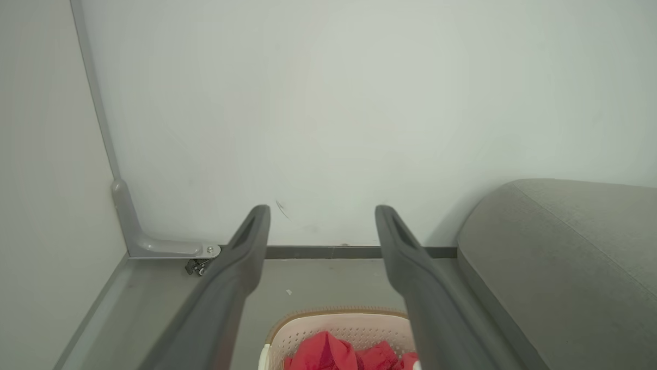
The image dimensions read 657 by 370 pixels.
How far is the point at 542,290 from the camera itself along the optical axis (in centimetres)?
51.2

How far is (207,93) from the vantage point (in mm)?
508

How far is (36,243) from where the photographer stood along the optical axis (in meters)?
0.362

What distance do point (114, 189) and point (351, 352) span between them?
0.548 m

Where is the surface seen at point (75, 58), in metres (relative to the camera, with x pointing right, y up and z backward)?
(-0.406, 0.204, -0.403)

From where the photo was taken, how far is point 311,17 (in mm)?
464

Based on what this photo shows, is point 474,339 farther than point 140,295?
No

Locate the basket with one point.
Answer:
[333,320]

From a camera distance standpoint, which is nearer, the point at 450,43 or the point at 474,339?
the point at 474,339

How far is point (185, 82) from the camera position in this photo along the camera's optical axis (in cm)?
49.1

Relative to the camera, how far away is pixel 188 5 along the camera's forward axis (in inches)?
16.88

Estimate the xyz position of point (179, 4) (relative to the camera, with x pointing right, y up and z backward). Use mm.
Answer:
(-249, 302, -425)

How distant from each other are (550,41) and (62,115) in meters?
0.915

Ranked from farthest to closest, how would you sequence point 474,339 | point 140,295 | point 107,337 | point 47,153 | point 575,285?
point 140,295 > point 107,337 > point 575,285 > point 47,153 > point 474,339

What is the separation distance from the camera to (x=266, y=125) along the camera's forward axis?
0.559 meters

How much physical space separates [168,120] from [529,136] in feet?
2.756

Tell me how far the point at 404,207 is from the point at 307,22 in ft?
1.669

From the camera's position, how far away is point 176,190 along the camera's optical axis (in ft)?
1.999
